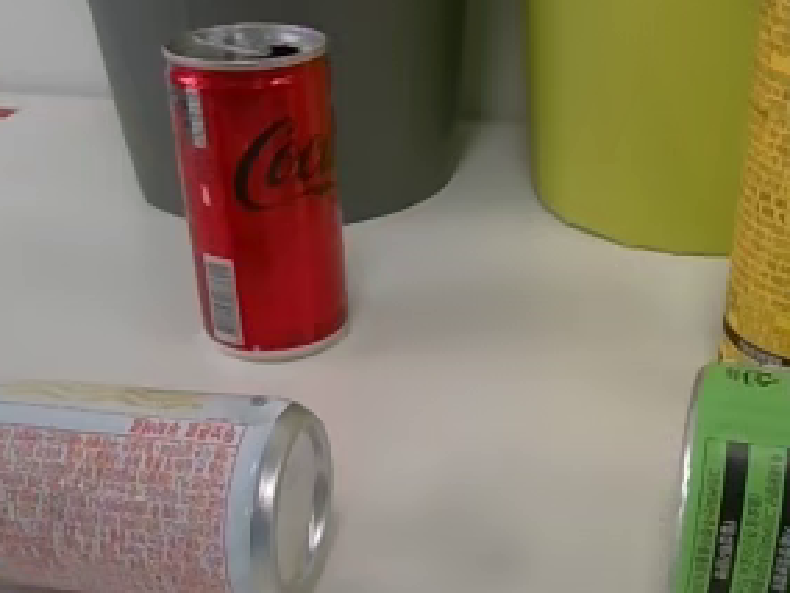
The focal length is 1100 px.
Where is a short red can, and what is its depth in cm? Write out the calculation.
Pixel: (254, 129)
Opposite edges: (243, 23), (271, 358)
Apparent size = √((271 − 243)² + (358 − 23)²) = 336 px
Actual size ≈ 11.3 cm
Distance = focal length × actual size ÷ apparent size = 1100 × 11.3 ÷ 336 = 37.0 cm
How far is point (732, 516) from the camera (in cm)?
23.9
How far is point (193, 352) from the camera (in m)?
0.390
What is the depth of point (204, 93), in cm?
33.4
